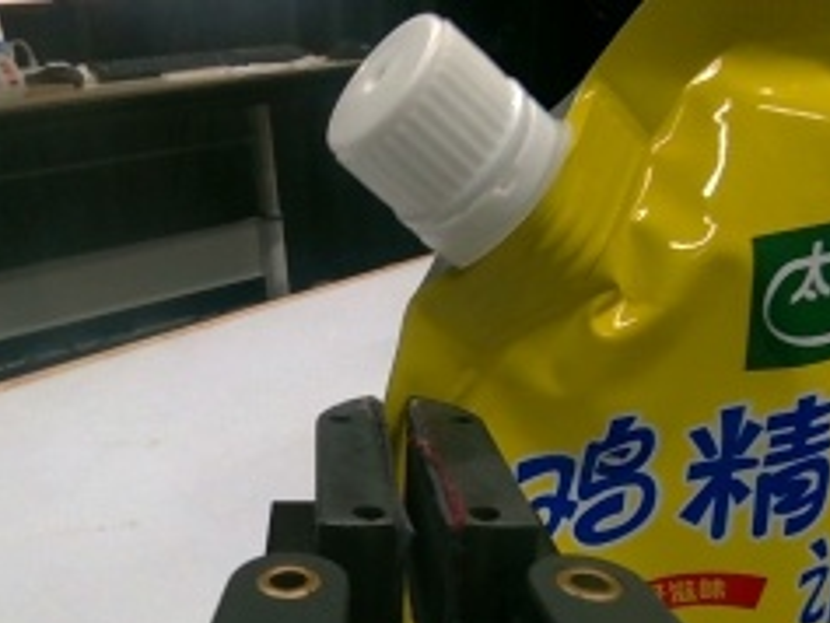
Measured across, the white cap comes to 0.029 m.
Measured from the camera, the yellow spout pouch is 0.099 m away.
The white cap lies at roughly 0.092 m from the camera.
